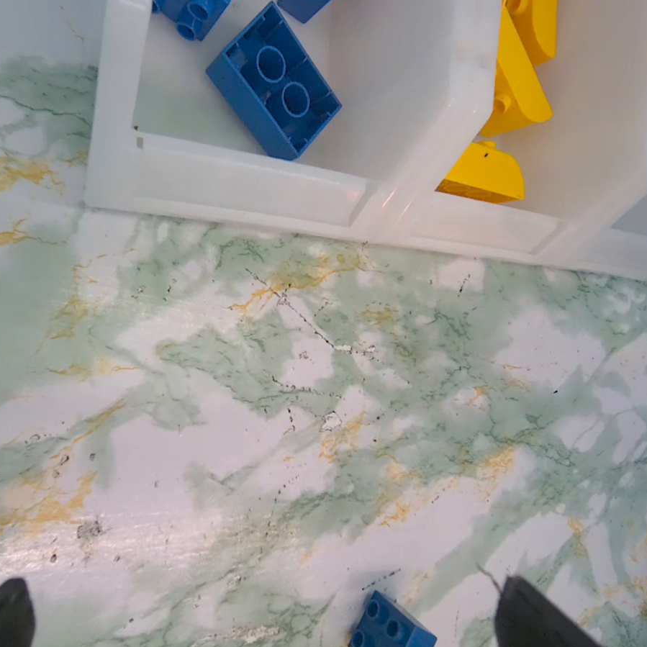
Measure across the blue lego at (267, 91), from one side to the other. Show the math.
Actual size: about 3.7 cm
Edge pixels: (237, 115), (310, 60)
Apparent size = sqrt((310 - 237)^2 + (115 - 60)^2) = 91 px
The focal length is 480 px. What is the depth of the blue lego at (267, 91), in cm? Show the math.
Depth = focal length * actual size / apparent size = 480 * 3.7 / 91 = 19.5 cm
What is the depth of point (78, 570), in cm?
19.9
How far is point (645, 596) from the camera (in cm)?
39.5
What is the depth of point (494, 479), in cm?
30.6
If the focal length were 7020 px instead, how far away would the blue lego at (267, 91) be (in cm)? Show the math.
Depth = focal length * actual size / apparent size = 7020 * 3.7 / 91 = 285.4 cm
